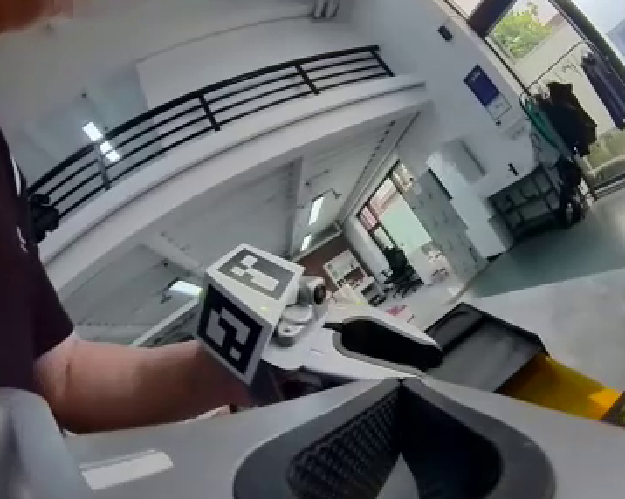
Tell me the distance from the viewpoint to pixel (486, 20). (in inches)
76.9in, roughly.
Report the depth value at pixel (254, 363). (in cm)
It's about 19.0cm away.
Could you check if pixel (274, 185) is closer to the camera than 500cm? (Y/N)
Y
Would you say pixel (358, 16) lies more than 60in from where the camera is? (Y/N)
Y
